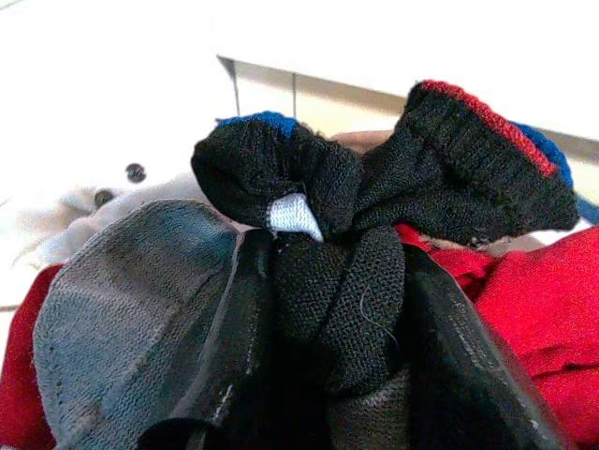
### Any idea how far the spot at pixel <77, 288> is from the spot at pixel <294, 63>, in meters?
0.239

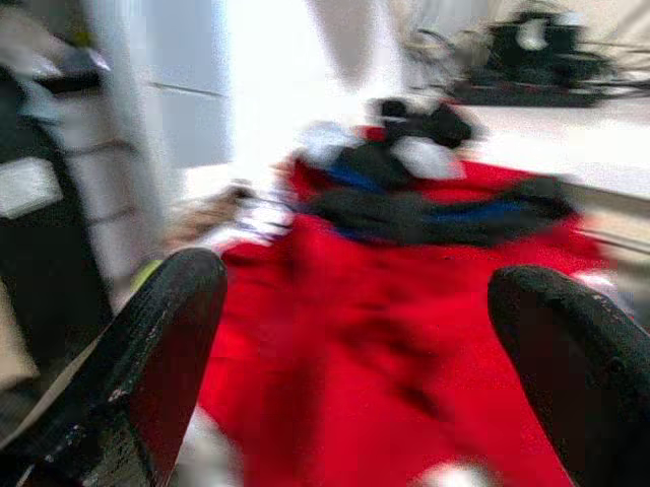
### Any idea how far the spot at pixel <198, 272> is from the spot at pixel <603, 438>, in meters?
0.077

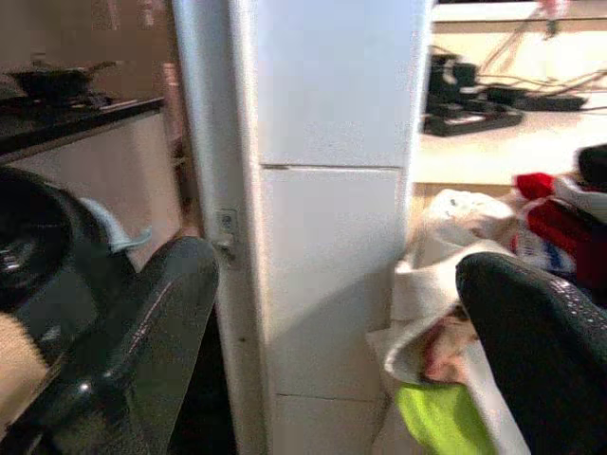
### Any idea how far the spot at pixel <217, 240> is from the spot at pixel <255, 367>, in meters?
0.169

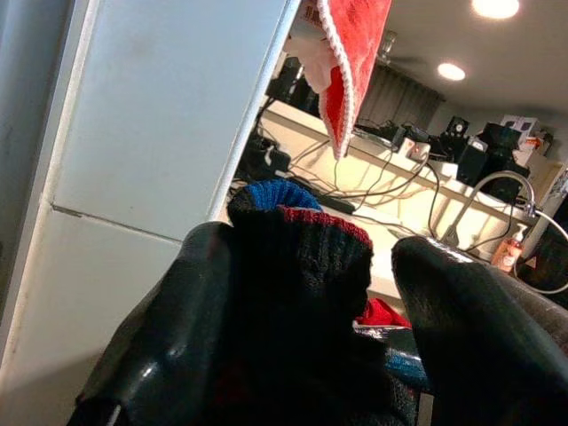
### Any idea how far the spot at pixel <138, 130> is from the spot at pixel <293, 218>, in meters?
0.234

